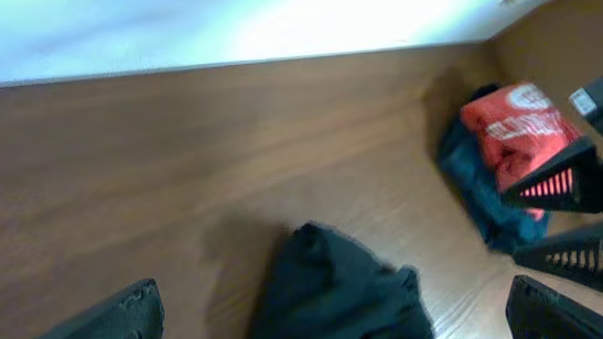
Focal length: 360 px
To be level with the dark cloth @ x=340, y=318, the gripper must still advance 15.8 centimeters.
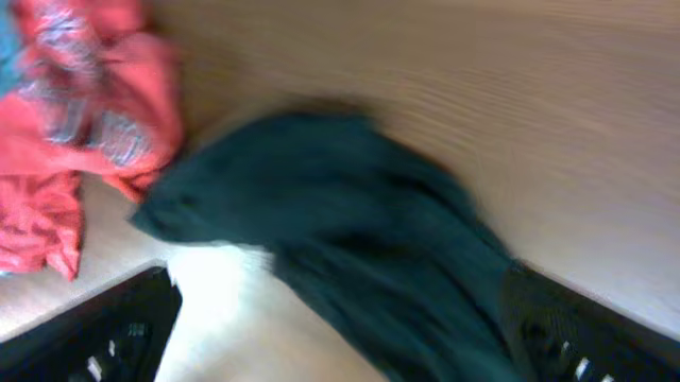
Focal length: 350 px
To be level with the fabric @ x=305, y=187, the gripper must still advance 18.8 centimeters.
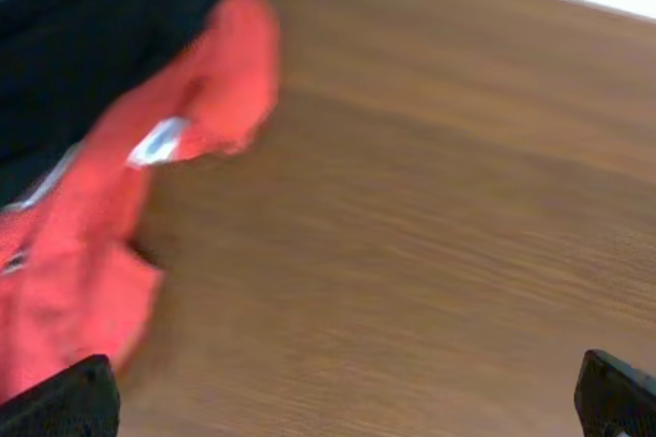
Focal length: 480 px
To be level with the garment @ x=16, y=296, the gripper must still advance 12.5 centimeters.
